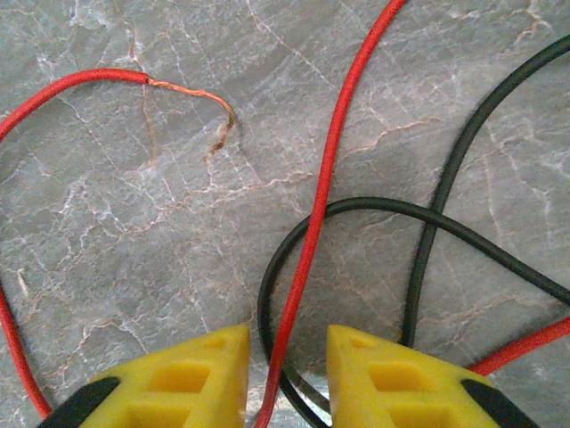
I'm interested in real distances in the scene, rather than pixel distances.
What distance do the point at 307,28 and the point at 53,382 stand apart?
14.2 cm

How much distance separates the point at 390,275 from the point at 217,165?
5.8cm

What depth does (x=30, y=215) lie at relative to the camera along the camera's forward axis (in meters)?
0.118

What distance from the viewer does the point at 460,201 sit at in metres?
0.090

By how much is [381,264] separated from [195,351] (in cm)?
5.2

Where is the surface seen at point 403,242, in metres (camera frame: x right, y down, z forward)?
(0.031, 0.009, 0.093)

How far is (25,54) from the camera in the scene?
0.376 ft

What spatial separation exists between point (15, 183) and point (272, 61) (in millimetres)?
97

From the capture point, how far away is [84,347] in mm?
117

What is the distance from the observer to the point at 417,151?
91 mm

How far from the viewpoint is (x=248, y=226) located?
102mm

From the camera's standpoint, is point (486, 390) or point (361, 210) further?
point (361, 210)

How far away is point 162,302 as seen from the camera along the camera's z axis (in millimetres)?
109

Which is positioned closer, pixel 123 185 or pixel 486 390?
pixel 486 390

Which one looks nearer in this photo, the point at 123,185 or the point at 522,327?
the point at 522,327

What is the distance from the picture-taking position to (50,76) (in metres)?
0.113

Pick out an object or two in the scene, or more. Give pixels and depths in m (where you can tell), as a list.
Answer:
- red cable [333,151]
- looped black cable [393,208]
- worktop [134,251]: 0.110 m

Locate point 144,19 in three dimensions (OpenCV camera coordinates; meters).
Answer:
(-0.044, -0.058, 0.105)
